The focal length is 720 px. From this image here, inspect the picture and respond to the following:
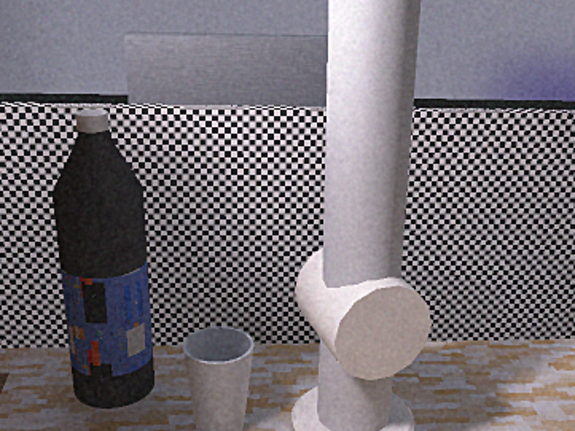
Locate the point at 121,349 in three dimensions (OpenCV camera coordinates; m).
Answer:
(-0.172, 0.139, 0.754)

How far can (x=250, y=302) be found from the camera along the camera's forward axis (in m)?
1.259

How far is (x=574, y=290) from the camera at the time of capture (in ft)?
4.219

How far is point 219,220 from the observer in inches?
47.22

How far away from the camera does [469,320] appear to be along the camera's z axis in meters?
1.297

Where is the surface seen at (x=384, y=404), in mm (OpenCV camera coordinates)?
(93, 181, 684)

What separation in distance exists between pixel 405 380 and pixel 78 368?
0.364 metres

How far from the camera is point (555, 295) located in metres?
1.287

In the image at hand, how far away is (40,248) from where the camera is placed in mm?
1201

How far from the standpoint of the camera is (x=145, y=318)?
2.526 feet

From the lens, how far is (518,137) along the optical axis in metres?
1.175
